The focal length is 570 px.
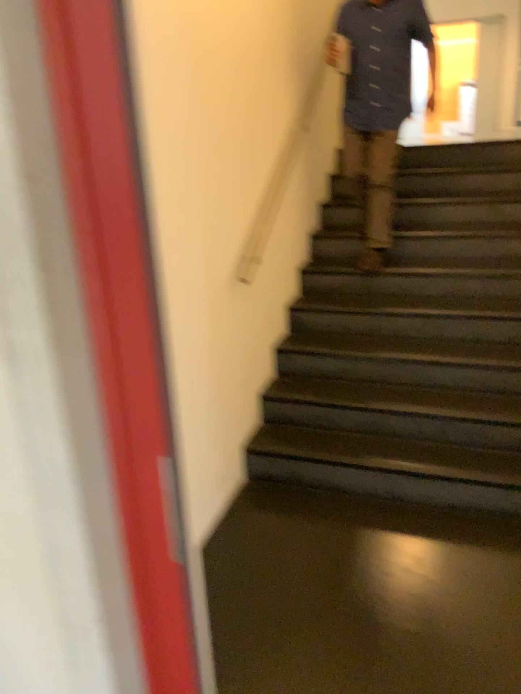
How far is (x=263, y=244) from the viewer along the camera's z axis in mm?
2863

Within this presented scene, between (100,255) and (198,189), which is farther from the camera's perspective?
(198,189)

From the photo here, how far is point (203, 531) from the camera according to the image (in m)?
2.22

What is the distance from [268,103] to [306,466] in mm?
1767

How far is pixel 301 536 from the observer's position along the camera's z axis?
2.42 metres

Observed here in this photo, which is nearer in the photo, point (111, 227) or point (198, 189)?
point (111, 227)

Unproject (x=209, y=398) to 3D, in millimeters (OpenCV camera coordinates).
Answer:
(-205, 241, 2340)

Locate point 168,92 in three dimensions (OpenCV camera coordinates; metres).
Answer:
(-0.29, -0.80, 1.86)

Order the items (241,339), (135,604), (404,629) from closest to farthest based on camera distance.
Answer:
(135,604), (404,629), (241,339)

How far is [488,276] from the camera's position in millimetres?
3275

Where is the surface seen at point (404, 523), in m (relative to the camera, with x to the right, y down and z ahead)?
(0.62, 0.79, 2.47)

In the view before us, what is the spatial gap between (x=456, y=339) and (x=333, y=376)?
68cm

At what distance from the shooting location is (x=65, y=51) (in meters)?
0.75

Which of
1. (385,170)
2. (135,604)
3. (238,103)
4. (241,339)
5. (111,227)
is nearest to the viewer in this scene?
(111,227)

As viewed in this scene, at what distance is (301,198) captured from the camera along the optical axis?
11.3ft

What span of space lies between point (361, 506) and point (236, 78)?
1.95m

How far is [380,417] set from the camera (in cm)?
285

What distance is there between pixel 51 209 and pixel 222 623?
67.8 inches

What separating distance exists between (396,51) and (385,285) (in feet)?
4.18

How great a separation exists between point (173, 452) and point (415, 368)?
7.28 ft

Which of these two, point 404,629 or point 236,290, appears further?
point 236,290

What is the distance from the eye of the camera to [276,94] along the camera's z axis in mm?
2902

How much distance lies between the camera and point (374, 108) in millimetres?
3201
